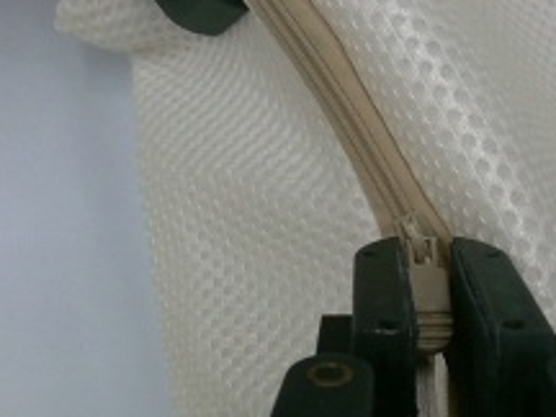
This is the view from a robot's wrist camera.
Prompt: Is pixel (135,73) less than 20 inches away from where the picture was taken?
Response: Yes

Prompt: Compare the depth of pixel (397,148) and pixel (111,279); which is closer to the camera?
Response: Pixel (397,148)

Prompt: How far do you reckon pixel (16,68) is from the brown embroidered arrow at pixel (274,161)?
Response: Brown embroidered arrow not visible

Prompt: Are the camera and the zipper slider separated by more than 8.3 inches?
Response: No

